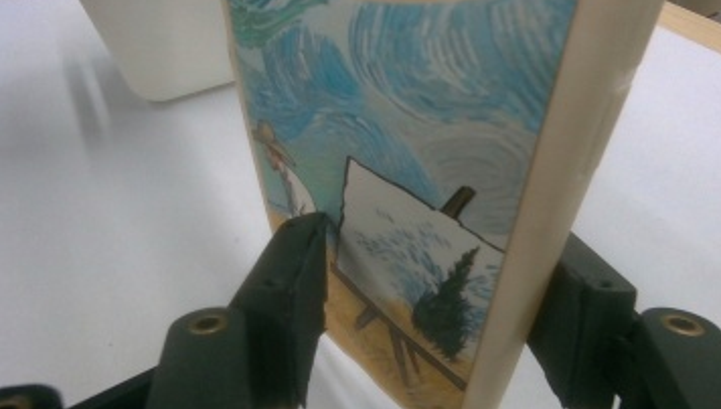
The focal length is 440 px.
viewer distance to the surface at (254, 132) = 0.11 m
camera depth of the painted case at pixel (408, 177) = 0.08 m
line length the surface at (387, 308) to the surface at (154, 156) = 0.20 m
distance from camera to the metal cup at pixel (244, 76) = not visible
